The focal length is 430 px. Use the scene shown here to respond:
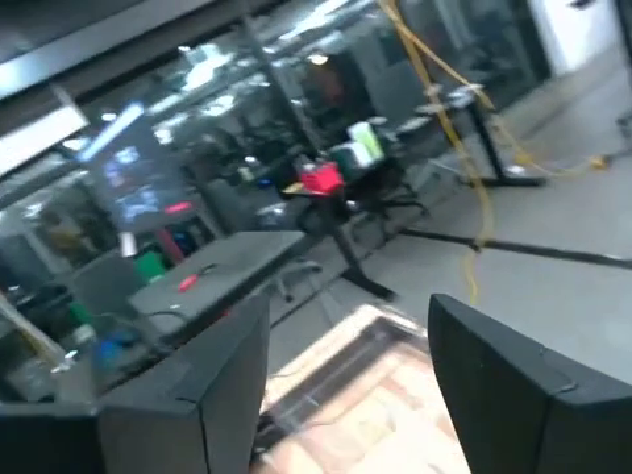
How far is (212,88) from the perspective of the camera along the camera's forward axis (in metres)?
3.560

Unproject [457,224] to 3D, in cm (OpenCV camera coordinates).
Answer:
(104.3, -9.2, 316.5)

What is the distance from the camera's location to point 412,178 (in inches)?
167.70

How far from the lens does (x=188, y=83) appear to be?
348.3 centimetres

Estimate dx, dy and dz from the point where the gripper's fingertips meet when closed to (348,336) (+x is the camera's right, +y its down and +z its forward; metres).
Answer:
(0.059, 0.189, 0.784)

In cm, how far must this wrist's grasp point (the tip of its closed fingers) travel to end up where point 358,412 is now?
63.7

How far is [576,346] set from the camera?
65.19 inches

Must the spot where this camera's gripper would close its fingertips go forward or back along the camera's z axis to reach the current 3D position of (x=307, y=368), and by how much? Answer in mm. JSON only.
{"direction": "forward", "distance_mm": 756}

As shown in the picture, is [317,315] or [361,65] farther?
[361,65]

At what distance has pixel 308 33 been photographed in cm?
378.3

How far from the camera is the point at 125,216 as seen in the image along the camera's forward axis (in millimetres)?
1352

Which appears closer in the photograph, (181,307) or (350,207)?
(181,307)

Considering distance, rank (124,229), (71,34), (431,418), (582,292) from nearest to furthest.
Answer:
(431,418) → (124,229) → (582,292) → (71,34)

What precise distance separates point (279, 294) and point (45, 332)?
1.820 m

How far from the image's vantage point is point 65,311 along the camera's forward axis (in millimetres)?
3216

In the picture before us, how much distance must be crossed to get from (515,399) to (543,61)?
18.221ft

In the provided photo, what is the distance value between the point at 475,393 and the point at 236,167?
3.777 metres

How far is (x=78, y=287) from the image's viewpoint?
2.887 meters

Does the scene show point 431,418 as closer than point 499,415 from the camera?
No

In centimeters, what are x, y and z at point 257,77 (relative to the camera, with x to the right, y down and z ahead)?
(-51.0, -138.6, 367.5)

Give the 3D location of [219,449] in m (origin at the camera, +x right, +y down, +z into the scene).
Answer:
(-0.015, 0.033, 0.064)

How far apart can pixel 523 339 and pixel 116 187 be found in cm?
141.8

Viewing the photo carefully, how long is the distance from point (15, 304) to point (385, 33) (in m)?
3.862

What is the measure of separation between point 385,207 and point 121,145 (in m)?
3.014

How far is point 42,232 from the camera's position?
10.208 feet

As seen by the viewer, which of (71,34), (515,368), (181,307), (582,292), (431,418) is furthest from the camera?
(71,34)

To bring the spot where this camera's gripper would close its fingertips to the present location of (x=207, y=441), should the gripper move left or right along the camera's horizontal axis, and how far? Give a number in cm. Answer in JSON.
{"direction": "left", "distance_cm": 2.4}
